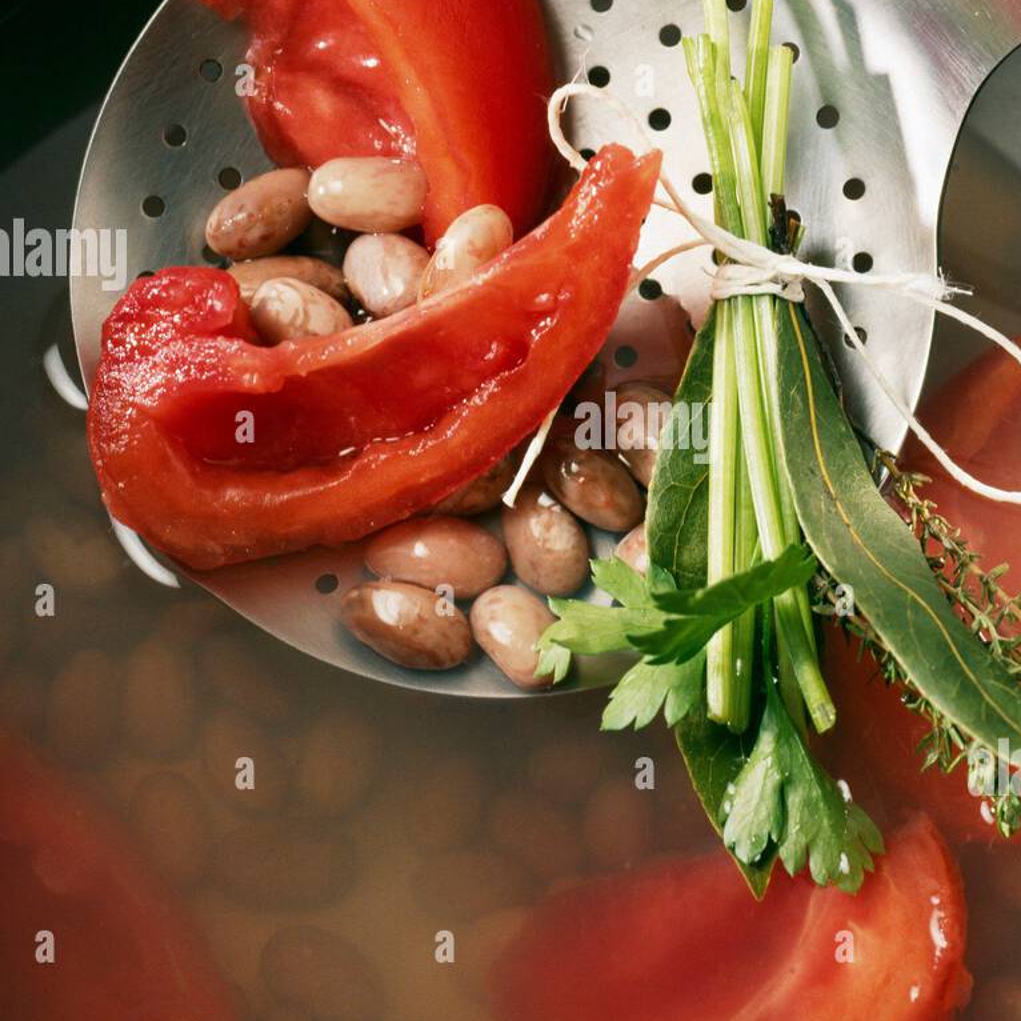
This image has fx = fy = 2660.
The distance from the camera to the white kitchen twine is thirty-two centimetres.
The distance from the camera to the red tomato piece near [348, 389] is thirty-two centimetres.
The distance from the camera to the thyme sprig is thirty-one centimetres.
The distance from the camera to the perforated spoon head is thirty-five centimetres.
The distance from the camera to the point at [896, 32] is thirty-four centimetres.
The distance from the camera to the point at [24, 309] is thirty-five centimetres.
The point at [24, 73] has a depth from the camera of thirty-six centimetres.
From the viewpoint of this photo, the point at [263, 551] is thirty-three centimetres away.
